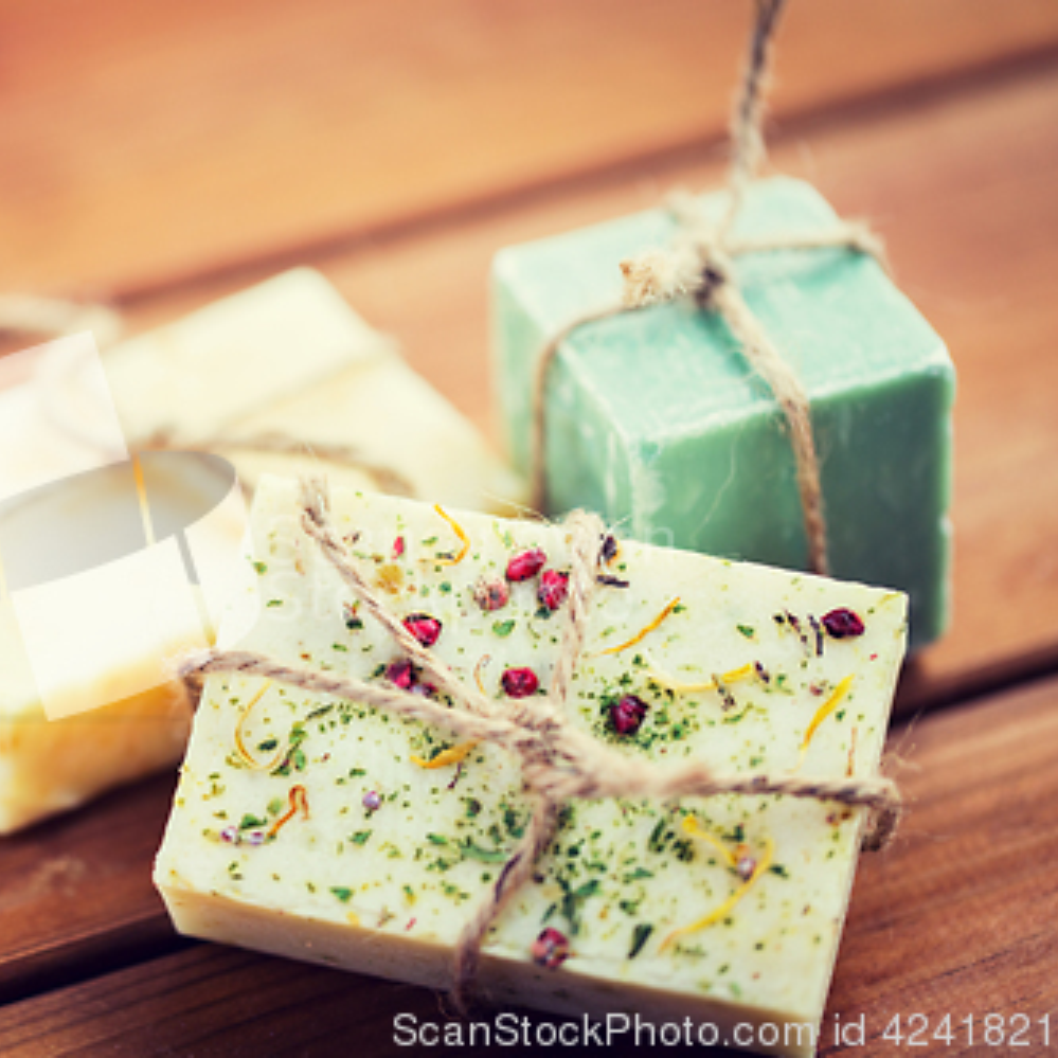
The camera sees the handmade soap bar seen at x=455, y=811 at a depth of 25.2cm.
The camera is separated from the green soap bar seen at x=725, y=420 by 26.8cm.
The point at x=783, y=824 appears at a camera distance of 24.5cm.
